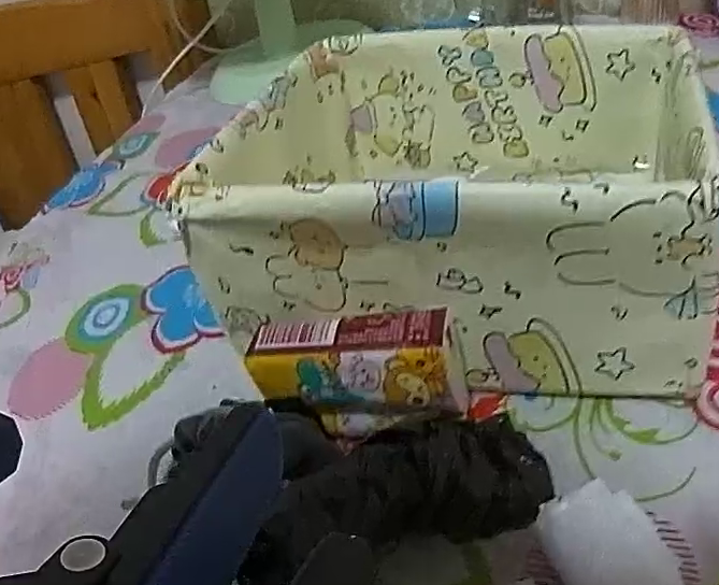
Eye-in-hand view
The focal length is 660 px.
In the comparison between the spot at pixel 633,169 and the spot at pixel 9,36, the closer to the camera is the spot at pixel 633,169.
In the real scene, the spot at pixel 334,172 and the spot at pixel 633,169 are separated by 0.16 meters, point to point.
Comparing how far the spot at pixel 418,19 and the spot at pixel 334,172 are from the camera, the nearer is the spot at pixel 334,172.
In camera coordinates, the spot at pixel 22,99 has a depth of 0.84 meters.
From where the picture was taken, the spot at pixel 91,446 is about 0.29 meters away.
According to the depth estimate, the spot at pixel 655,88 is 0.29 meters from the camera.
